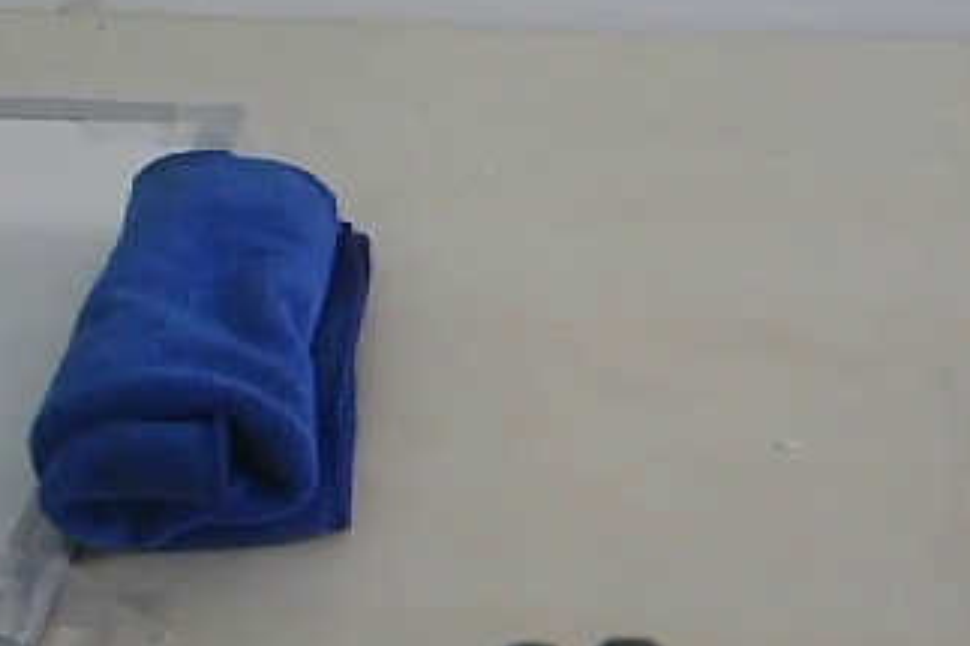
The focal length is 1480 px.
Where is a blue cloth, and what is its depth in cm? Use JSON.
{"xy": [193, 428], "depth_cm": 36.6}
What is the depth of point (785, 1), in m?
0.650
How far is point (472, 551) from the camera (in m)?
0.390
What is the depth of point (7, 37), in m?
0.639
